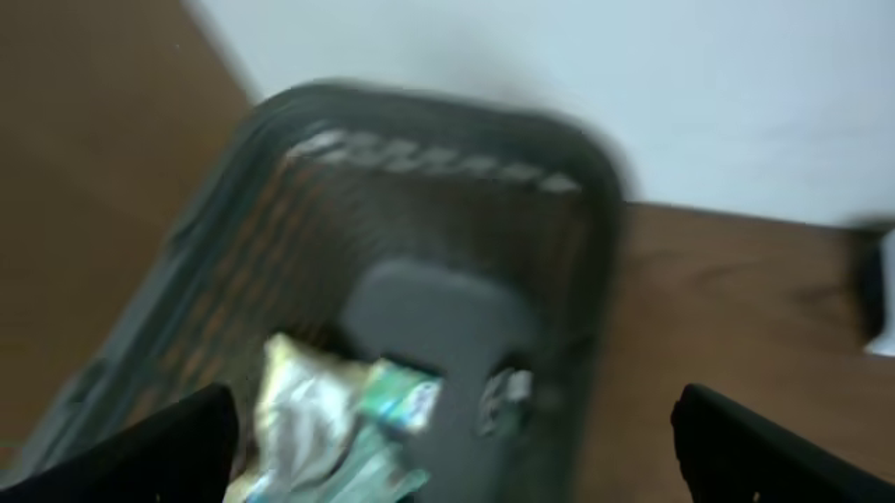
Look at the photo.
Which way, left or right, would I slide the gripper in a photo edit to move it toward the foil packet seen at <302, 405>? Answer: left
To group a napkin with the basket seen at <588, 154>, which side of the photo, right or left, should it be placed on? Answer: right
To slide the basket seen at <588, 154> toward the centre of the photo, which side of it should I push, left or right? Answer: right
